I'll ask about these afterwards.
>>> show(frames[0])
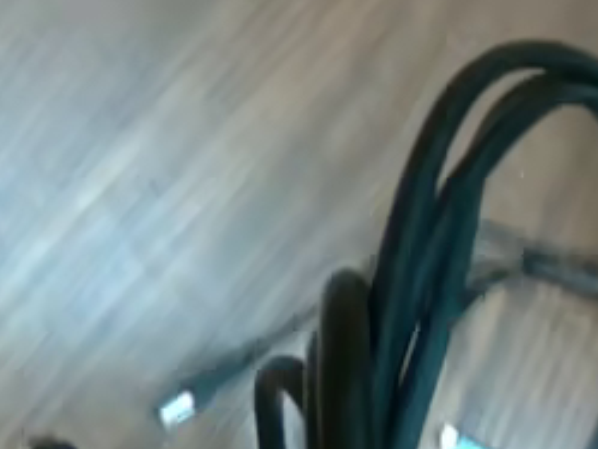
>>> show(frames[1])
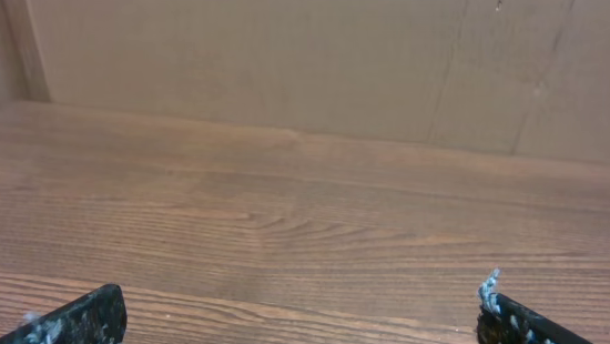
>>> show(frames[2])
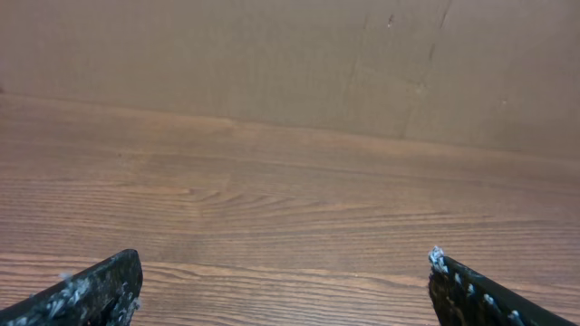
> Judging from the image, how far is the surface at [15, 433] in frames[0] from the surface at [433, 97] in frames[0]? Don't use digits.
twenty-two centimetres
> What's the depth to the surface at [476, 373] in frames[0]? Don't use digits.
thirty-three centimetres
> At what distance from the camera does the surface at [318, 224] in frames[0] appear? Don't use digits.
thirty-three centimetres
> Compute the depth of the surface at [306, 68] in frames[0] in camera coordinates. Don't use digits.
thirty-four centimetres
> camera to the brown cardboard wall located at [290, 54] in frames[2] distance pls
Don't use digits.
fifty-six centimetres
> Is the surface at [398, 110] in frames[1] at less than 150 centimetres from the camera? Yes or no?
yes
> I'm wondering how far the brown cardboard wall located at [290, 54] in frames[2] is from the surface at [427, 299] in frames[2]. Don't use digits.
forty-six centimetres
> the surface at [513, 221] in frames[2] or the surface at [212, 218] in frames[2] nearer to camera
the surface at [212, 218] in frames[2]
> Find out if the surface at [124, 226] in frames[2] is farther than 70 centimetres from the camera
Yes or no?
no
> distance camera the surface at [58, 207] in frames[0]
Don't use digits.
thirty centimetres
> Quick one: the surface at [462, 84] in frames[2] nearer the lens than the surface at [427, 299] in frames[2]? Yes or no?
no
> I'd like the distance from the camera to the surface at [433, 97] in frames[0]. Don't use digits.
thirty-five centimetres
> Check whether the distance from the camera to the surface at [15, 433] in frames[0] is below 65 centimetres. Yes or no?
yes
